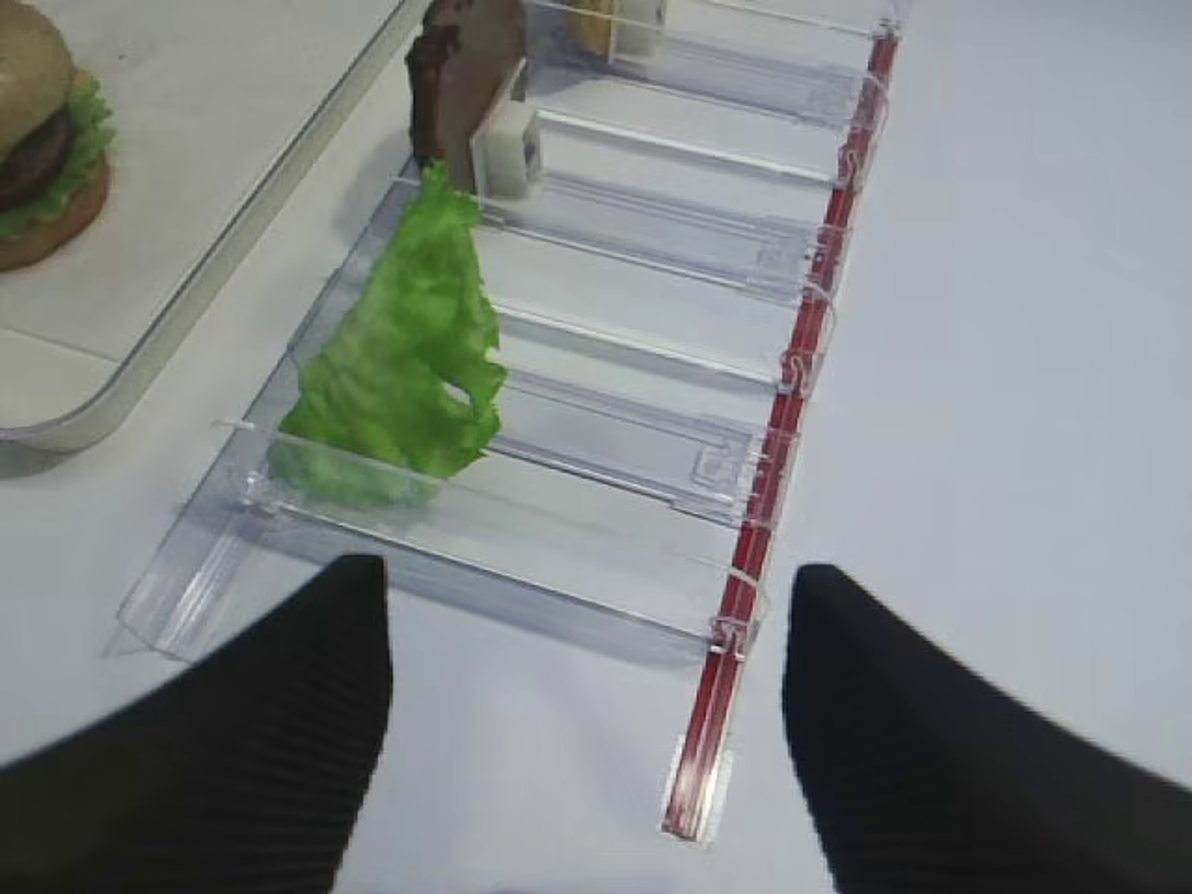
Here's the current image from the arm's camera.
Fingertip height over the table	6.5 inches
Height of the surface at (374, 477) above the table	1.0 inches
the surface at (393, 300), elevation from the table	2.8 inches
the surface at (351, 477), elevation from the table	0.8 inches
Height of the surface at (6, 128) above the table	2.3 inches
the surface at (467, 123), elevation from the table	2.1 inches
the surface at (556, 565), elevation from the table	0.0 inches
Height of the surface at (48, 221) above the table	0.7 inches
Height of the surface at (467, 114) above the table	2.2 inches
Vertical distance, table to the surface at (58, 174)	0.9 inches
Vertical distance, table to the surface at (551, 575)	0.0 inches
